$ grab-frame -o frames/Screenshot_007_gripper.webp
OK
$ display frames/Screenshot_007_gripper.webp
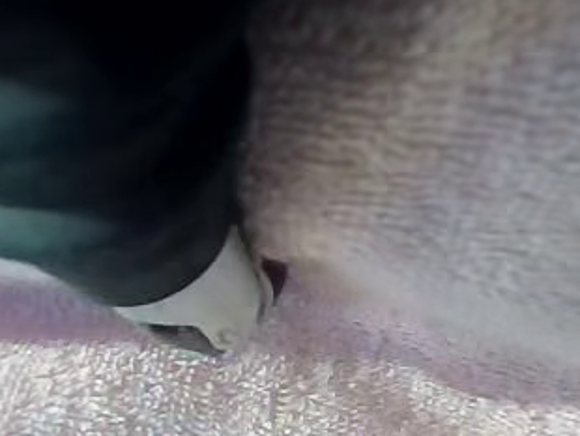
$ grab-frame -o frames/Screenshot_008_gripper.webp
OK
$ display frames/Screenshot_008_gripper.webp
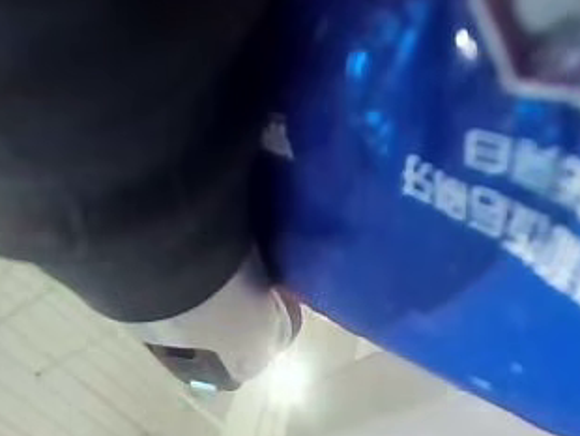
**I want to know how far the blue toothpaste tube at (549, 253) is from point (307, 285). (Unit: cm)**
4.0 centimetres

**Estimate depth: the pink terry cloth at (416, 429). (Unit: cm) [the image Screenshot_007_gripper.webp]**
9.9 centimetres

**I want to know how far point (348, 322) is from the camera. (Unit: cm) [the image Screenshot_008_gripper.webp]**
9.7 centimetres

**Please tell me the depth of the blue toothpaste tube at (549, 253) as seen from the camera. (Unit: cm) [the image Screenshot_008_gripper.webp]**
6.8 centimetres

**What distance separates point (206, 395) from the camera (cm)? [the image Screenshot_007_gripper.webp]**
9.4 centimetres

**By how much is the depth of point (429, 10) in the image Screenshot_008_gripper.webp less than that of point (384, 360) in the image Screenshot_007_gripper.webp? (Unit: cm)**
2.9 centimetres

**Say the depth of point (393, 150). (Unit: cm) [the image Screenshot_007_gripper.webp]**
8.8 centimetres

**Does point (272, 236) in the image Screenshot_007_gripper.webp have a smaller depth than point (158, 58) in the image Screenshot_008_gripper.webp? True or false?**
False

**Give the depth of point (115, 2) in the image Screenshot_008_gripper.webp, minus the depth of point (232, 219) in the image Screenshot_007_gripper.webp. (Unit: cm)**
-3.1 centimetres

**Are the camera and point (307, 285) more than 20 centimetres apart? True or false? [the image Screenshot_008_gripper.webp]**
False

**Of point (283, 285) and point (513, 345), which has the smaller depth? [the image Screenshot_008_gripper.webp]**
Point (513, 345)

